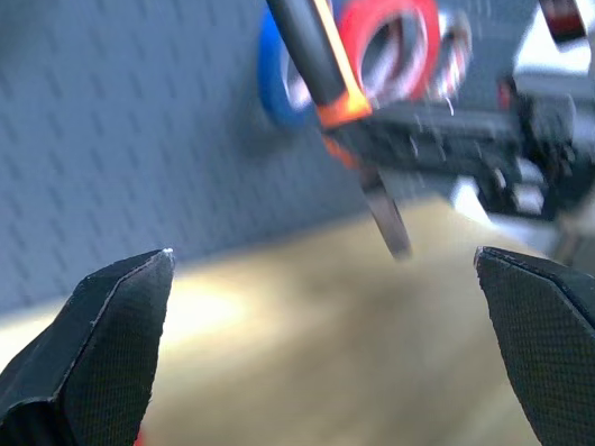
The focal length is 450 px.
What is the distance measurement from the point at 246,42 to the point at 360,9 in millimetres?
97

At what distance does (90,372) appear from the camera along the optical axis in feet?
0.208

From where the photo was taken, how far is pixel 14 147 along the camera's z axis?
262 millimetres

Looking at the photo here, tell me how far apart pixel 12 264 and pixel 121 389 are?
283 mm

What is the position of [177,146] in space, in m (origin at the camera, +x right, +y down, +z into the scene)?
(-0.093, -0.059, 0.339)

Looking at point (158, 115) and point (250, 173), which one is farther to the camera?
point (250, 173)

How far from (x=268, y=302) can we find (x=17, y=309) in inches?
7.16

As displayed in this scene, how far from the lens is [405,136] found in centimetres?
16.3

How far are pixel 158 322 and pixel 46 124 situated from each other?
9.03 inches

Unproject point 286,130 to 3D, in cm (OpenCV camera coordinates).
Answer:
(-1.0, -8.6, 41.0)

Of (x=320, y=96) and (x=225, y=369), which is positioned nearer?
(x=320, y=96)

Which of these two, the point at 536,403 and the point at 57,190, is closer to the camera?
the point at 536,403

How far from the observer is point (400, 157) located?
6.63 inches

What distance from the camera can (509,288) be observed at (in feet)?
0.301

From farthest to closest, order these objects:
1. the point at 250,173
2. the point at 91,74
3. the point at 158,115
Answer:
the point at 250,173 > the point at 158,115 > the point at 91,74

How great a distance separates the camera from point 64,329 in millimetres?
65

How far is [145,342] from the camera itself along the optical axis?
8.4 cm

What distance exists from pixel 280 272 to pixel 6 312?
0.215m

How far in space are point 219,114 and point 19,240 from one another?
0.171 m

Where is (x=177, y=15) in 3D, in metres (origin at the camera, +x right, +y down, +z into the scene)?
(-0.079, -0.137, 0.286)

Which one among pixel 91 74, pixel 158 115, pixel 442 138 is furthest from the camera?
pixel 158 115

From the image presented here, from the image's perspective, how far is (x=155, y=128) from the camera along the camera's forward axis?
12.55 inches

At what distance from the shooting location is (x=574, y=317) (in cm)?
7.0
